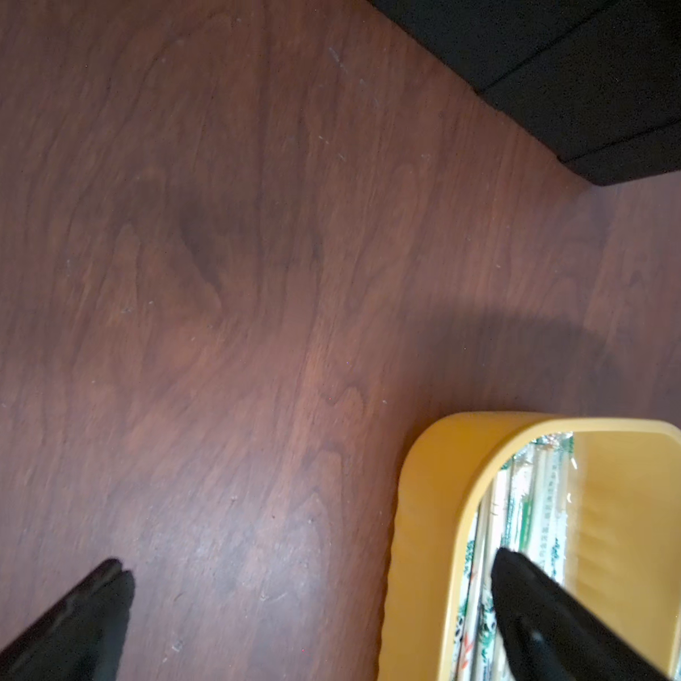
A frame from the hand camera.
Operator: To center the gripper on the black toolbox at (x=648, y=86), go left or right?
Robot: right
Operator: Is 4.9in more than the distance from the fingertips to the shallow yellow plastic tray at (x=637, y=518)?
Robot: No.
Operator: Tell me the up/down offset of the black toolbox relative to the end effector's line of sight in the wrist image. Report lengths in inches.
Robot: 4.2 up
Operator: Where along the depth axis is the black toolbox, counting from the camera in inches? Number only.
Robot: 6.3
